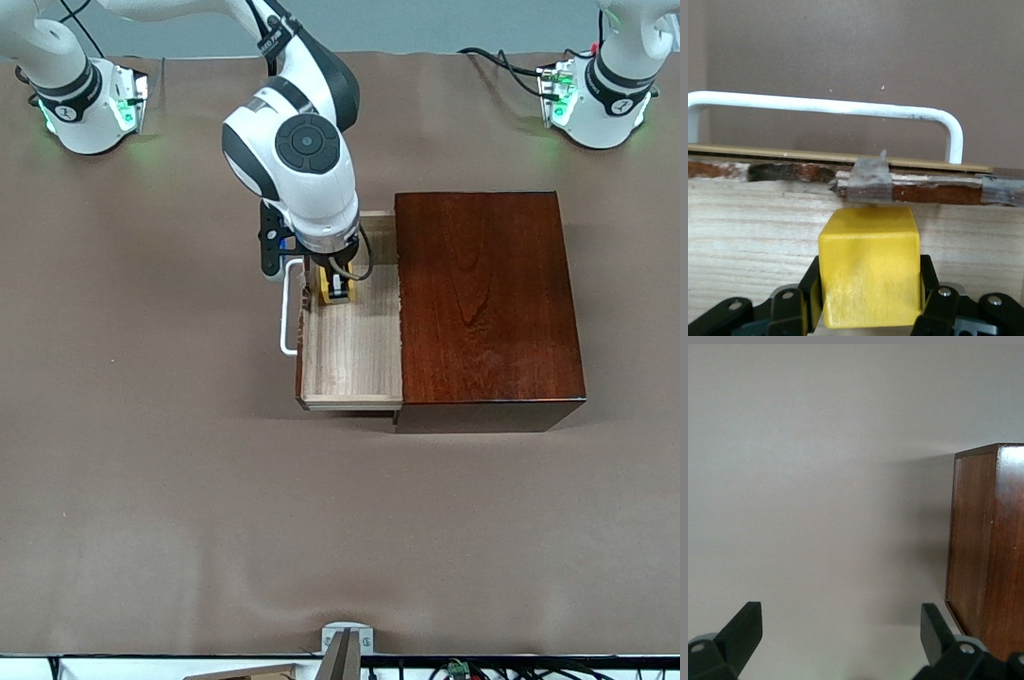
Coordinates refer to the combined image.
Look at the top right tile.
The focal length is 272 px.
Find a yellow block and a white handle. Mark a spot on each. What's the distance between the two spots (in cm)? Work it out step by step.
Yellow block: pixel (868, 265), depth ≈ 13.7 cm
White handle: pixel (815, 107), depth ≈ 14.7 cm
Offset across the image ≈ 8.7 cm
Depth offset = 14.7 − 13.7 = 1.0 cm
Distance = √(offset across the image² + depth offset²) = √(8.7² + 1.0²) = 8.8 cm
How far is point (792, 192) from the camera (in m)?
0.179
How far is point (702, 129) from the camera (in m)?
0.288
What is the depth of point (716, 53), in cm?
27.7
